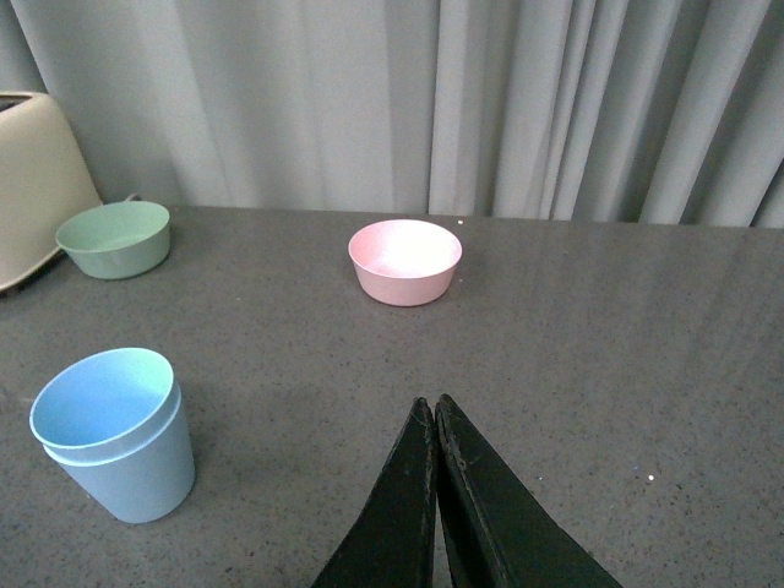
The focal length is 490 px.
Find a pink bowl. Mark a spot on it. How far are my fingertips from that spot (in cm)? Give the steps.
Where the fingertips would meet: at (430, 409), depth: about 10.0 cm
Pink bowl: at (404, 260), depth: about 58.3 cm
Ahead = object depth - fingertip depth = 58.3 - 10.0 = 48.3 cm
Right of the fingertips: about 0.7 cm
Down from the fingertips: about -7.0 cm
Total distance = sqrt(ahead^2 + right^2 + down^2) = sqrt(48.3^2 + 0.7^2 + (-7.0)^2) = 48.8 cm
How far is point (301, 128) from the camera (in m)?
0.66
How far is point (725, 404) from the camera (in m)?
0.41
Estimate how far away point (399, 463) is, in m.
0.08
